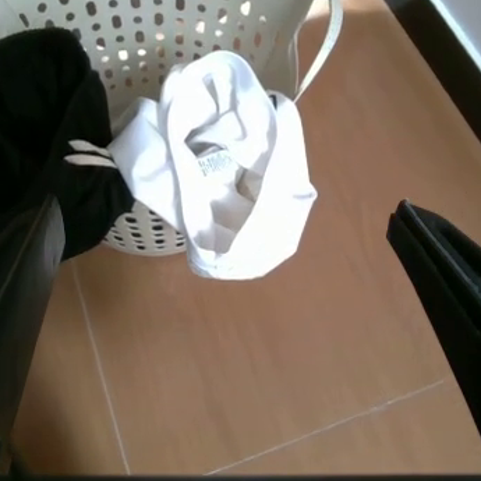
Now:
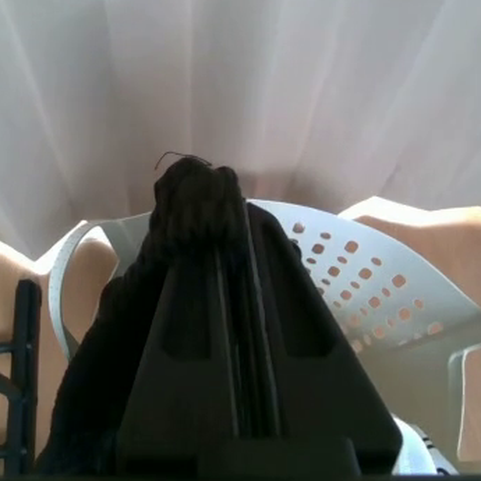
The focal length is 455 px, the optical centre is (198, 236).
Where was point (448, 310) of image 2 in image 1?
[282, 11]
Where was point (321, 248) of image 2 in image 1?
[183, 2]
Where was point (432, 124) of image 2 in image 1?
out of view
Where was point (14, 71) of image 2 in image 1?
out of view
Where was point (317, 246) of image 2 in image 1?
[179, 0]
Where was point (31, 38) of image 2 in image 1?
out of view
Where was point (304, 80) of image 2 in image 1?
out of view
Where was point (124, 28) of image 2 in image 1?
out of view
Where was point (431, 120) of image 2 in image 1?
out of view
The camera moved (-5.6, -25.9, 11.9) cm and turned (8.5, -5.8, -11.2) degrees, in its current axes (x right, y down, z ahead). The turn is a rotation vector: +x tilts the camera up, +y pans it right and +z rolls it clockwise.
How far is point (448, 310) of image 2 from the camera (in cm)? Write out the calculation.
Match in image 1: (282, 11)
Lens distortion: small
Without the rotation = (282, 11) rotated by (-8.5, 5.8, 11.2) degrees = (359, 108)
Parallax in y = 108 − 310 = -202 px
Pixels from centre = 108 − 236 = -128 px
Depth = (focal length × move down − pixels from centre × move ahead) ÷ parallax = (455 × (-25.9) − (-128) × 11.9) ÷ (-202) = (-11784.5 − (-1523.2)) ÷ (-202) = -10261.3 ÷ (-202) = 50.8 cm
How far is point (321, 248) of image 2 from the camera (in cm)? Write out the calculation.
Match in image 1: (183, 2)
Lens distortion: small
Without the rotation = (183, 2) rotated by (-8.5, 5.8, 11.2) degrees = (265, 86)
Parallax in y = 86 − 248 = -162 px
Pixels from centre = 86 − 236 = -150 px
Depth = (focal length × move down − pixels from centre × move ahead) ÷ parallax = (455 × (-25.9) − (-150) × 11.9) ÷ (-162) = (-11784.5 − (-1785)) ÷ (-162) = -9999.5 ÷ (-162) = 61.7 cm
